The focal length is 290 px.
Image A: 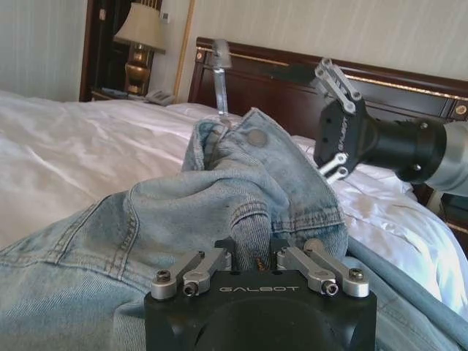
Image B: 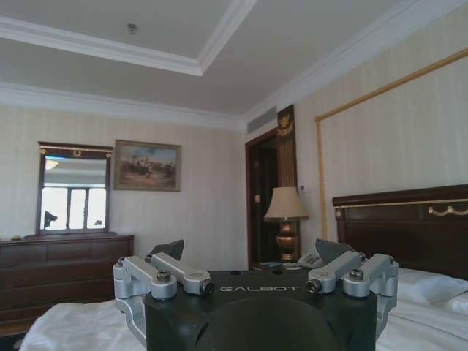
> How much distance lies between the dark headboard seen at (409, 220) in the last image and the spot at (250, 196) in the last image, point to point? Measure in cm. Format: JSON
{"value_cm": 241}
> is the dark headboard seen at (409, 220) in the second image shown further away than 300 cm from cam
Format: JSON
{"value": false}
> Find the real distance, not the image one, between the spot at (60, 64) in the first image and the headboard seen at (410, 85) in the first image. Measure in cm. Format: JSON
{"value_cm": 351}
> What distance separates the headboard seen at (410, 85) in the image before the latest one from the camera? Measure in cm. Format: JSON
{"value_cm": 164}
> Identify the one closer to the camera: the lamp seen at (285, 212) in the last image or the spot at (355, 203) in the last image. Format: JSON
{"value": "spot at (355, 203) in the last image"}
